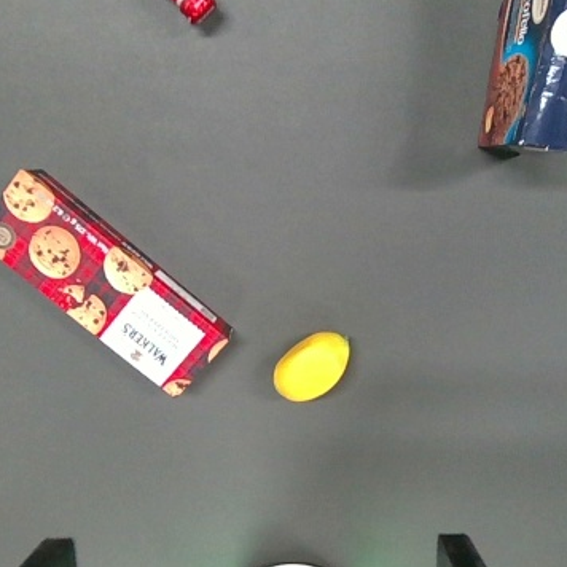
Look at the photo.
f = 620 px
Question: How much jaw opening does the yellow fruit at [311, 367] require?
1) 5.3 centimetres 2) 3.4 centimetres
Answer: 1)

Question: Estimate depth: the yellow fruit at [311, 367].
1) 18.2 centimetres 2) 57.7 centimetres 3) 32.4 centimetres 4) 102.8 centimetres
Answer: 2)

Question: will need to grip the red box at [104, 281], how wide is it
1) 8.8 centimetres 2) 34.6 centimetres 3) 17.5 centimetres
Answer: 1)

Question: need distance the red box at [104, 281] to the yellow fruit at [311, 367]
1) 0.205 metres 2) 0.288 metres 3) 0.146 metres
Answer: 1)

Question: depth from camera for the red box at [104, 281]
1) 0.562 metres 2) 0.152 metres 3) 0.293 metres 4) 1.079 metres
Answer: 1)

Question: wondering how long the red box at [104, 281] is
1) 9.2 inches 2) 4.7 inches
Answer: 1)

